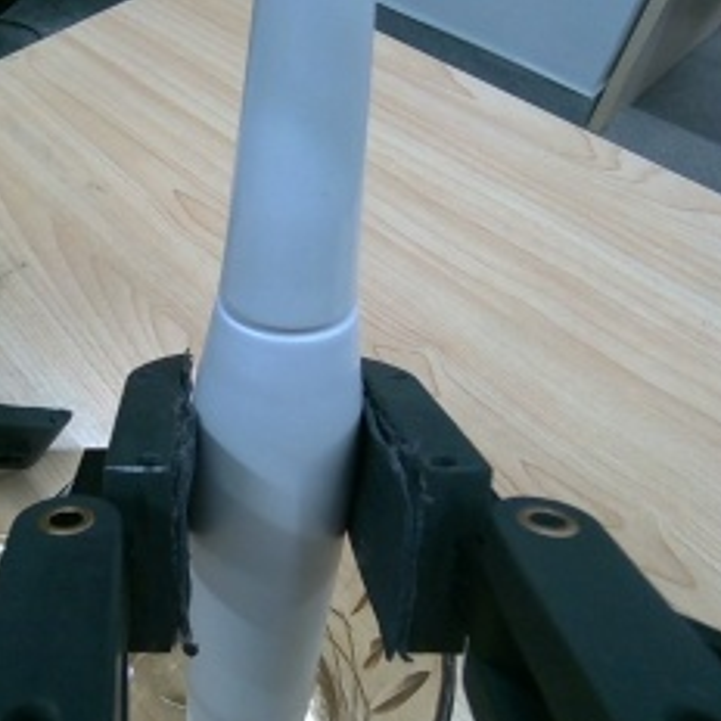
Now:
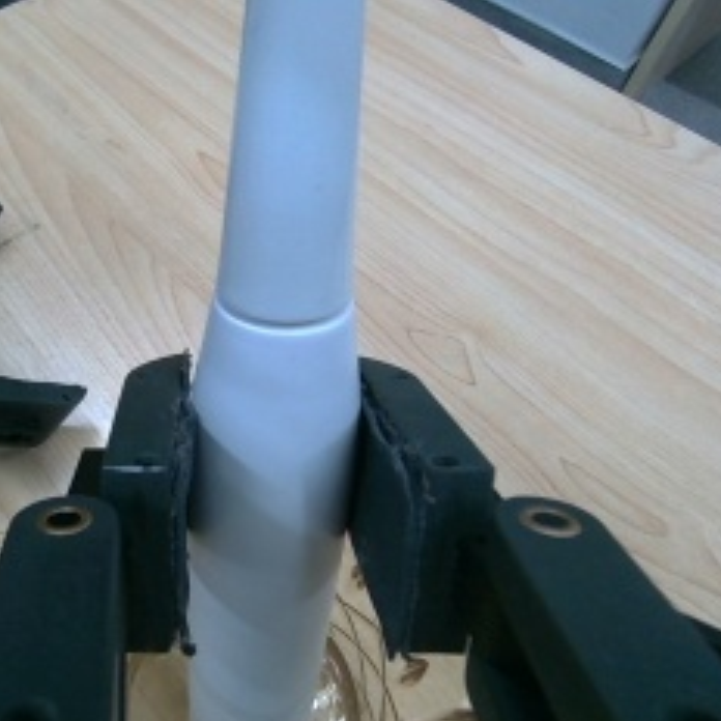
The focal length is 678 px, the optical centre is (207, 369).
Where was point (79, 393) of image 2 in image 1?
[65, 417]
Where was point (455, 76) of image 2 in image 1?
[412, 111]
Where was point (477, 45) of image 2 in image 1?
[432, 81]
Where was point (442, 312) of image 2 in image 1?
[406, 329]
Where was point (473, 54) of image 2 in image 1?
[429, 90]
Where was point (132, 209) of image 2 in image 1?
[113, 246]
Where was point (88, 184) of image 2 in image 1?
[71, 224]
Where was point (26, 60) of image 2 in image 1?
[11, 112]
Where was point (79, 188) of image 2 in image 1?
[63, 227]
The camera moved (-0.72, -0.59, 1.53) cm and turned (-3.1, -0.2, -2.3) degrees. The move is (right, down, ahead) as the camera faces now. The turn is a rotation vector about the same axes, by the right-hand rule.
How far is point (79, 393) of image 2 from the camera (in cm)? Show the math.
In image 1: (65, 417)
Lens distortion: small
With the camera's turn undone = (65, 417) rotated by (3.1, 0.2, 2.3) degrees = (67, 375)
Shift in y = 375 - 393 = -18 px
Pixels from centre = 375 - 369 = 6 px
Depth = (focal length · move down - pixels from centre · move ahead) / shift = (678 · (-0.59) - 6 · 1.53) / (-18) = (-400.02 - 9.18) / (-18) = -409.2 / (-18) = 22.7 cm
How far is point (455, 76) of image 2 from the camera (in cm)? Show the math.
In image 1: (412, 111)
Lens distortion: small
With the camera's turn undone = (412, 111) rotated by (3.1, 0.2, 2.3) degrees = (430, 77)
Shift in x = 430 - 455 = -25 px
Pixels from centre = 430 - 207 = 223 px
Depth = (focal length · move right - pixels from centre · move ahead) / shift = (678 · (-0.72) - 223 · 1.53) / (-25) = (-488.16 - 341.19) / (-25) = -829.35 / (-25) = 33.2 cm
